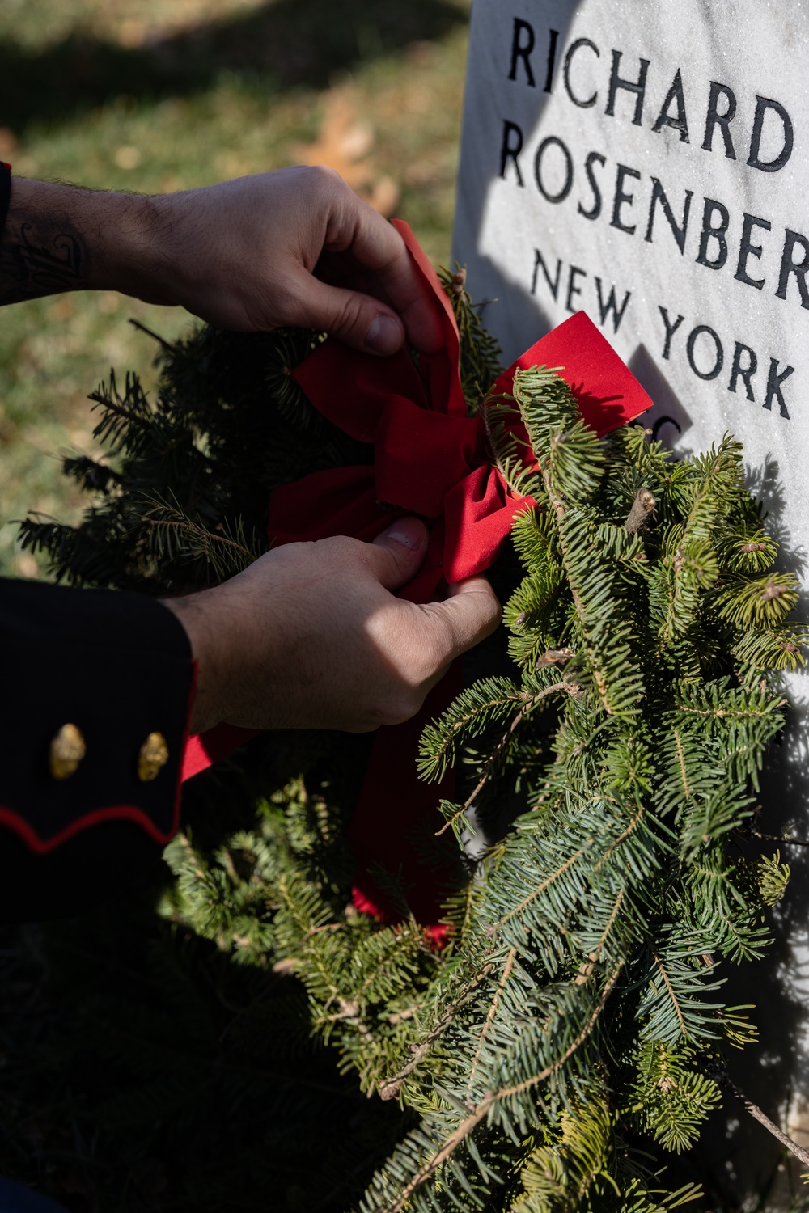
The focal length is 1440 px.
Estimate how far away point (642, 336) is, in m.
0.865
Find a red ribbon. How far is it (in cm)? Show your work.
Position in the image: (455, 516)
Endpoints: (358, 904), (406, 225)
Size in the image = √((406 - 358)² + (904 - 225)²) = 681 px
Physical size ≈ 39.0 cm
Distance from the camera = focal length × physical size / size in the image = 1440 × 39.0 / 681 = 82.5 cm
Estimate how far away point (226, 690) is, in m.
0.712
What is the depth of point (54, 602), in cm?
66.5
